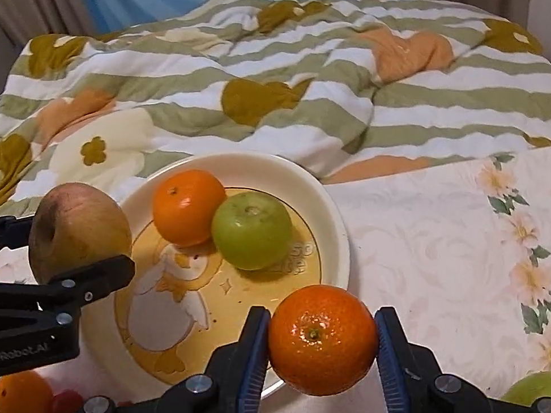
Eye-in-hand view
**How much jaw opening does the green apple at pixel (251, 225) require?
A) 7 cm B) 5 cm**
B

**The striped quilt at pixel (349, 88) from the green apple at pixel (251, 225), distance?
A) 72 cm B) 30 cm C) 47 cm D) 20 cm**
C

**Estimate depth: the plate.
A) 35 cm B) 14 cm C) 8 cm D) 22 cm**
D

